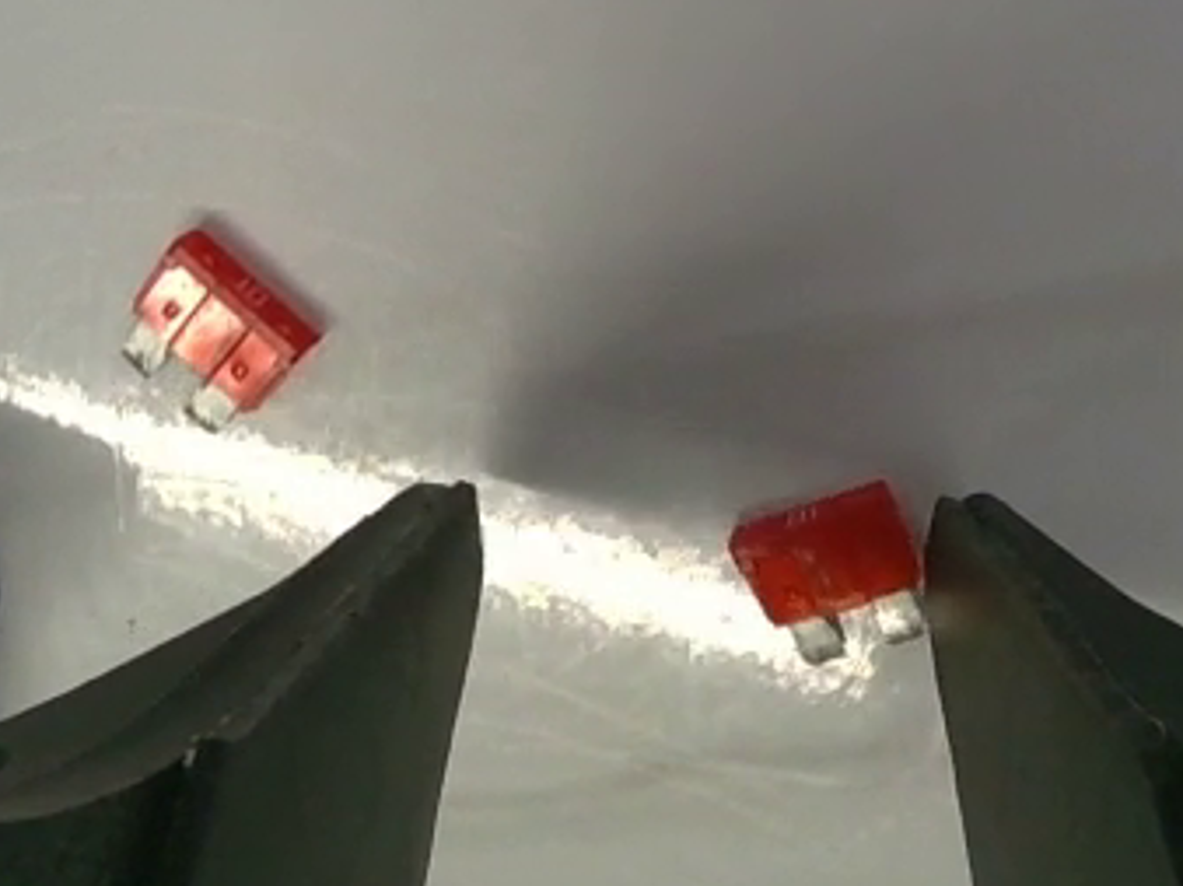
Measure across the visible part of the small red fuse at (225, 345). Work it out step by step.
Real size ≈ 1.9 cm
Opposite edges: (150, 278), (273, 388)
Apparent size = √((273 − 150)² + (388 − 278)²) = 165 px
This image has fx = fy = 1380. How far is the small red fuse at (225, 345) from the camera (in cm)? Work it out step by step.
Depth = focal length × real size ÷ apparent size = 1380 × 1.9 ÷ 165 = 15.9 cm
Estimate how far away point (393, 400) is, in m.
0.159
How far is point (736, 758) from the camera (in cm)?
16.8
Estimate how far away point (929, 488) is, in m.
0.153
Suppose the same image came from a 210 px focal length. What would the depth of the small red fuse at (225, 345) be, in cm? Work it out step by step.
Depth = focal length × real size ÷ apparent size = 210 × 1.9 ÷ 165 = 2.4 cm
